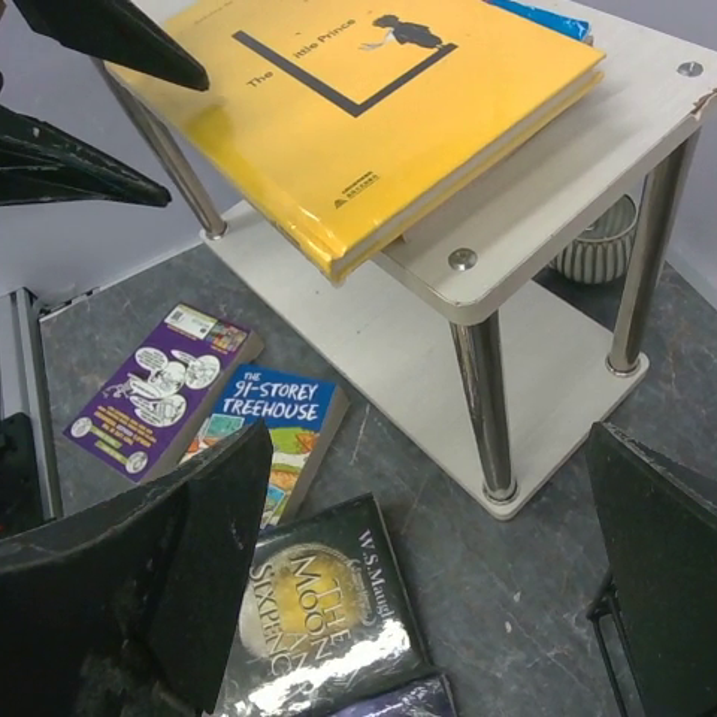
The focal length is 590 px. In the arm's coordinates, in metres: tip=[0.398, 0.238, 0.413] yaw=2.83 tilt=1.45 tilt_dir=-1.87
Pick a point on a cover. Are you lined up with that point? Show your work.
Cover: at (327, 638)
Going straight down, the gripper lands at: (488, 649)
Gap right in the picture: about -0.130 m
Gap up in the picture: about 0.009 m
Picture right, in the arm's axes = (cos(yaw), sin(yaw)) = (cos(2.83), sin(2.83)) = (-0.952, 0.307)
Picture up, in the arm's axes = (-sin(yaw), cos(yaw)) = (-0.307, -0.952)
Move = gap right * picture right + gap up * picture up = -0.130 * (-0.952, 0.307) + 0.009 * (-0.307, -0.952) = (0.121, -0.048) m
Target = tip + move = (0.398, 0.238) + (0.121, -0.048) = (0.519, 0.190) m
Length of the move = sqrt(0.121^2 + (-0.048)^2) = 0.130 m
Lined up (within 0.02 m)? 0.130 >= 0.02, so no
